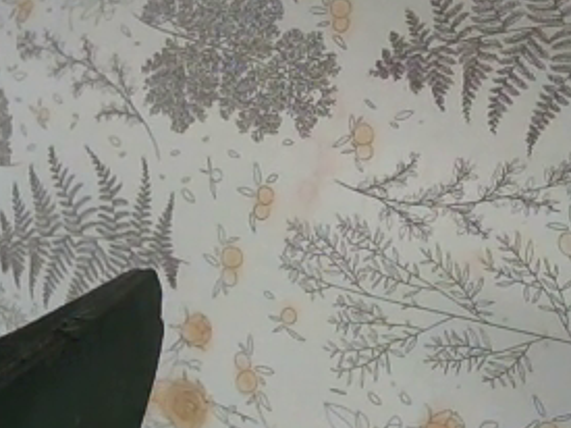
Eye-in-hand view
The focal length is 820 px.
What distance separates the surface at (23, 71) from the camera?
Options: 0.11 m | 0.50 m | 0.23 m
0.50 m

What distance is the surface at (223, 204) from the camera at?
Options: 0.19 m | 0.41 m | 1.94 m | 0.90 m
0.41 m

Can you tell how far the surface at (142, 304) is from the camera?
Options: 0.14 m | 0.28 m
0.14 m

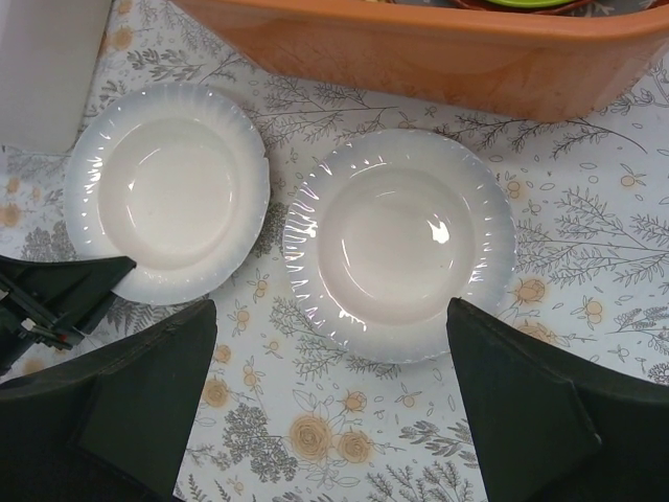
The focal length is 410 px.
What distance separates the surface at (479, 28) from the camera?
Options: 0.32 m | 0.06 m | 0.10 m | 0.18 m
0.18 m

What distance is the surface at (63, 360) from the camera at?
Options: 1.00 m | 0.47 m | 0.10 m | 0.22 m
0.47 m

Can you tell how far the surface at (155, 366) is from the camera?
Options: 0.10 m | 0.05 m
0.10 m

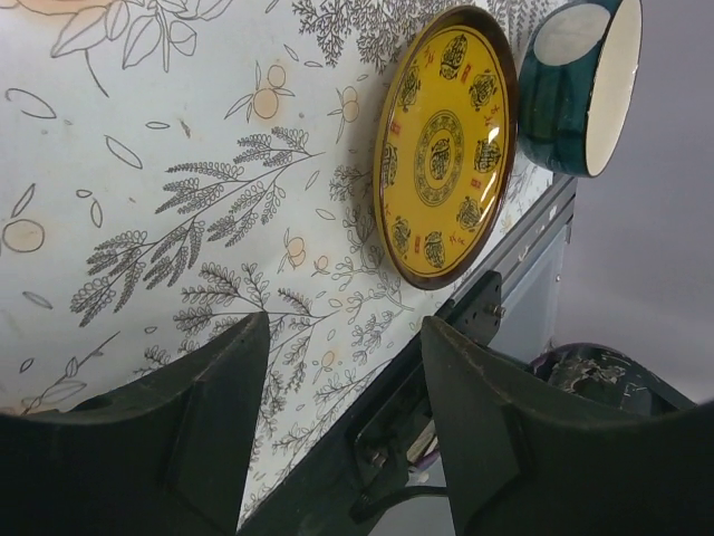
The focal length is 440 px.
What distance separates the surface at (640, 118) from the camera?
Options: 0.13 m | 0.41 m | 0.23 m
0.41 m

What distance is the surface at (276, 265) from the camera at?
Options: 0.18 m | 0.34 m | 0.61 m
0.18 m

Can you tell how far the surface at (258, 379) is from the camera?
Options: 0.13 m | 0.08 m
0.13 m

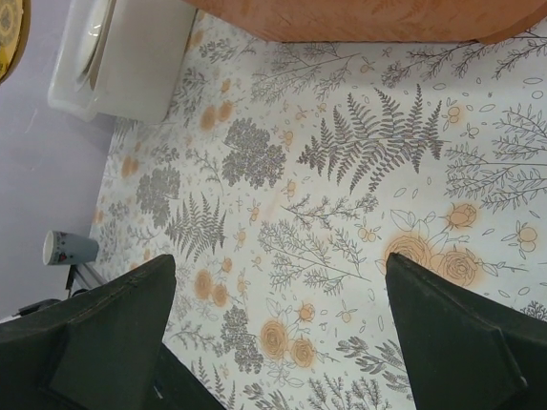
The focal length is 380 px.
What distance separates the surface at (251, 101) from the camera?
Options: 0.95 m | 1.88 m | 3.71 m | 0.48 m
0.48 m

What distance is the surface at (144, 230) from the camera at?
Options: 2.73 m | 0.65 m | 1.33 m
0.65 m

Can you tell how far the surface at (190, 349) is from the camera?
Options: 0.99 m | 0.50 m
0.50 m

